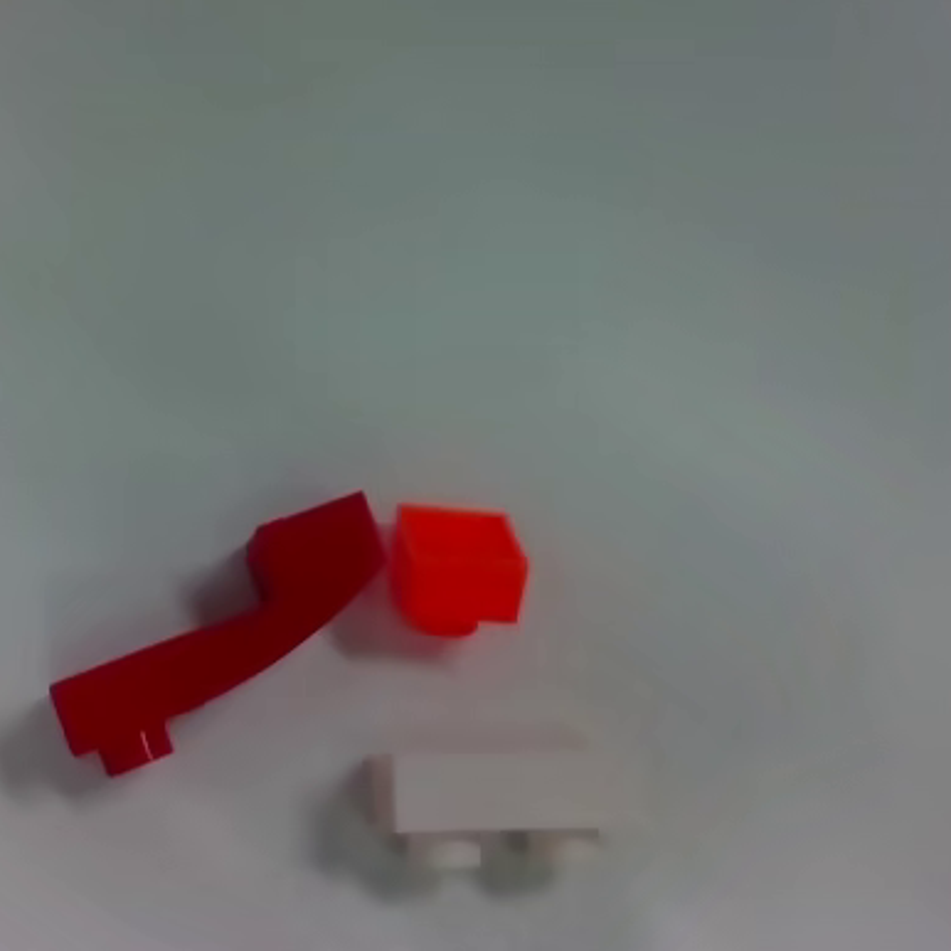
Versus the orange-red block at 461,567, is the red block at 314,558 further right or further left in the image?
left

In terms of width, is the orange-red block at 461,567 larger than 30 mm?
No

